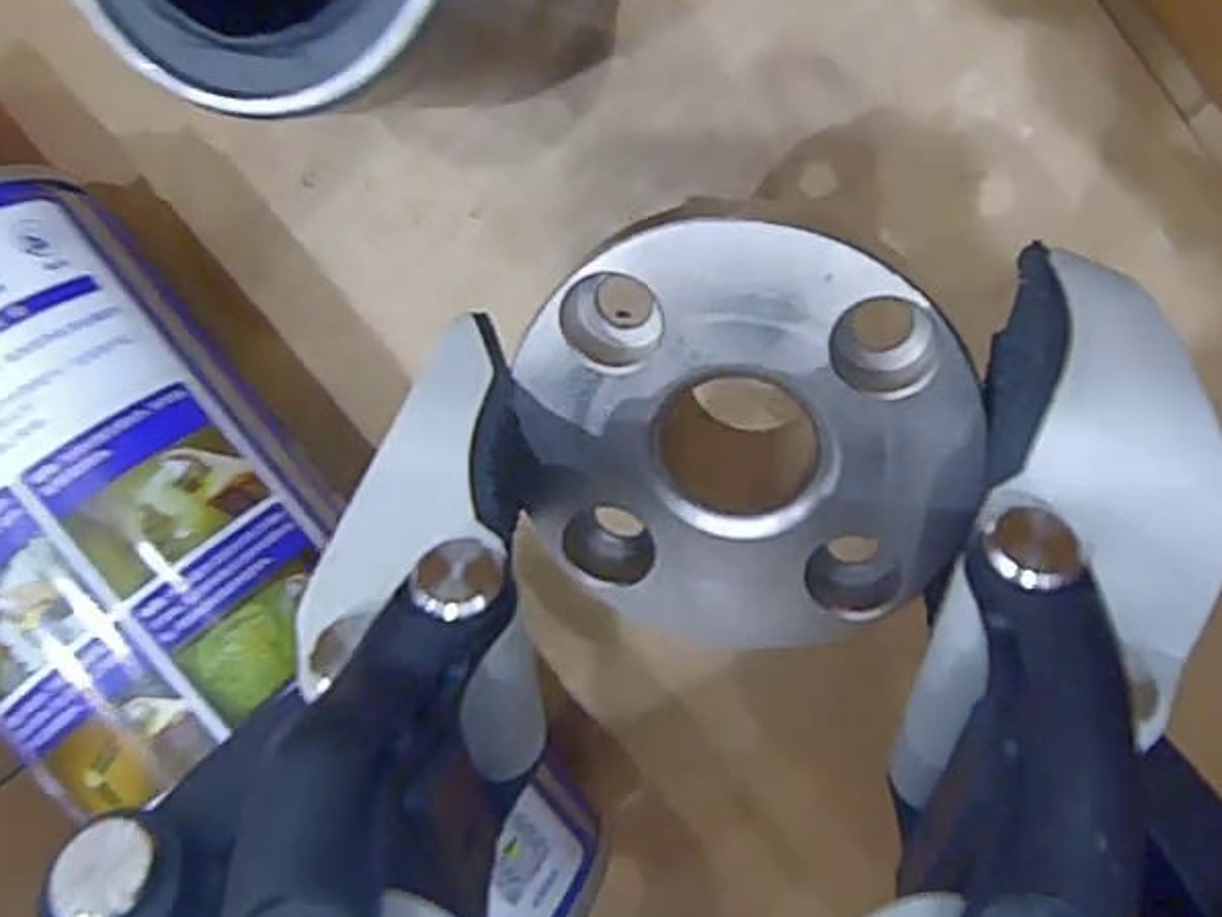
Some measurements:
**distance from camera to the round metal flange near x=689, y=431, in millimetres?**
116 mm

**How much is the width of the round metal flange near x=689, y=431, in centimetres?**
4.9 cm

